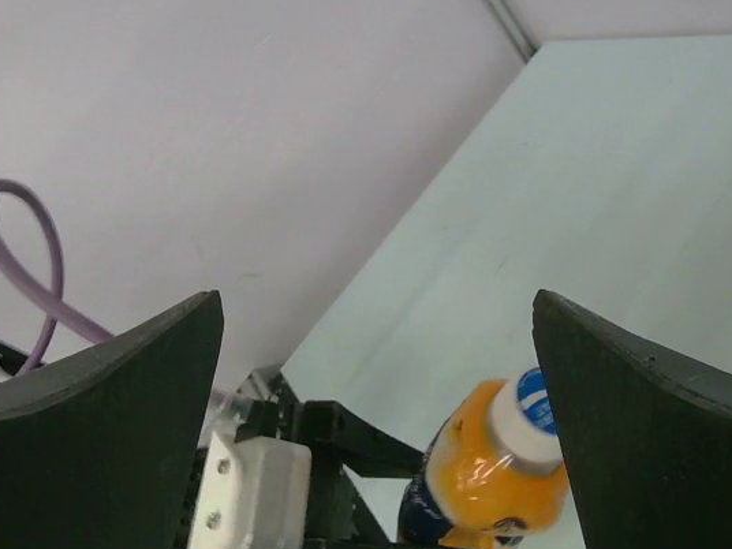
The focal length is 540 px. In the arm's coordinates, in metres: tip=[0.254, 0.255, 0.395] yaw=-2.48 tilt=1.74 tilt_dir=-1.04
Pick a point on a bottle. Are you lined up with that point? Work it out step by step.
Bottle: at (490, 485)
Going straight down, the gripper lands at: (520, 431)
Gap right in the image: about -0.022 m
Gap up in the image: about -0.007 m
Image right, in the arm's axes = (cos(yaw), sin(yaw)) = (cos(-2.48), sin(-2.48)) = (-0.789, -0.614)
Image up, in the arm's axes = (-sin(yaw), cos(yaw)) = (0.614, -0.789)
Move = gap right * image right + gap up * image up = -0.022 * (-0.789, -0.614) + (-0.007) * (0.614, -0.789) = (0.013, 0.019) m
Target = tip + move = (0.254, 0.255) + (0.013, 0.019) = (0.267, 0.274) m
Length of the move = sqrt(0.013^2 + 0.019^2) = 0.023 m
Lined up (within 0.02 m)? 0.023 >= 0.02, so no
